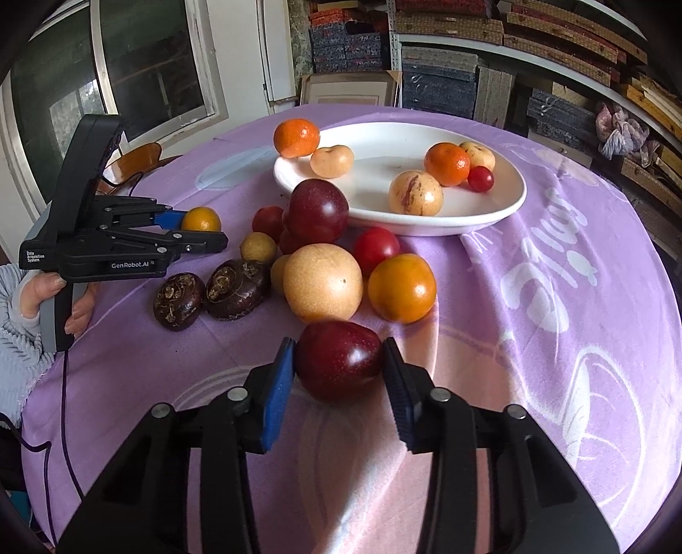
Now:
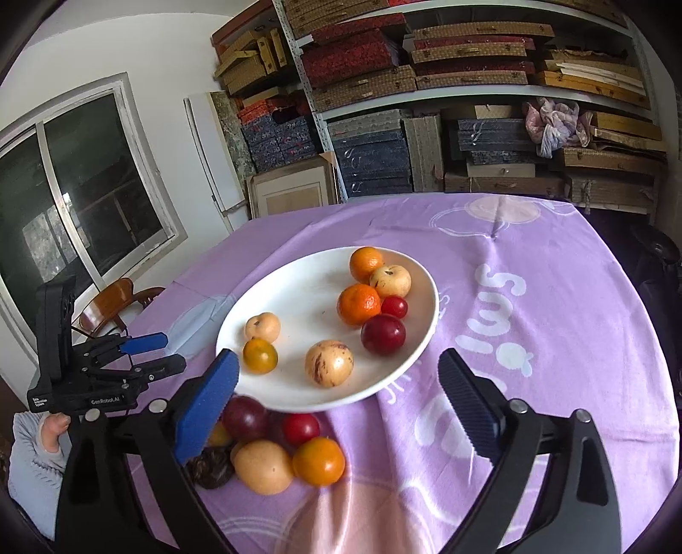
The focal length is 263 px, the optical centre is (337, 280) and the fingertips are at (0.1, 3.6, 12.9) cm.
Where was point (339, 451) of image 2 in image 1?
[431, 278]
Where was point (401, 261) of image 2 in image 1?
[486, 147]
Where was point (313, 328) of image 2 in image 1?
[388, 175]
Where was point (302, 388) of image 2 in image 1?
[382, 211]
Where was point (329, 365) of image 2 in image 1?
[424, 190]
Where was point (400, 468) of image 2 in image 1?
[499, 313]
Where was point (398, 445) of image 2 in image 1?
[495, 290]
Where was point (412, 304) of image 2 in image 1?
[495, 183]
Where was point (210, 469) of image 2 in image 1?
[236, 285]
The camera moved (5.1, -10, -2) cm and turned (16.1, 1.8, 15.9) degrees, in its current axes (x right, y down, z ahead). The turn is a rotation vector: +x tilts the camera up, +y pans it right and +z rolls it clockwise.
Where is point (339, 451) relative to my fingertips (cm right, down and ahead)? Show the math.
In image 1: (431, 278)
Lens distortion: too large to triangulate
Estimated depth: about 16.0 cm
Right of the camera: about 0.2 cm
Down from the camera: about 12.3 cm
From the fingertips = (right, down, depth) - fingertips = (0.2, 12.3, 16.0) - (0.1, 3.6, 12.9) = (0.1, 8.7, 3.1) cm
Would the fingertips close on that exact spot? no
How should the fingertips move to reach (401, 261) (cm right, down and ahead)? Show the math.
In image 1: (486, 147)
Lens distortion: too large to triangulate
Estimated depth: about 32.1 cm
Right of the camera: about 8.0 cm
Down from the camera: about -2.4 cm
From the fingertips = (right, down, depth) - fingertips = (8.0, -2.4, 32.1) - (0.1, 3.6, 12.9) = (7.9, -6.0, 19.2) cm
Would the fingertips close on that exact spot? no
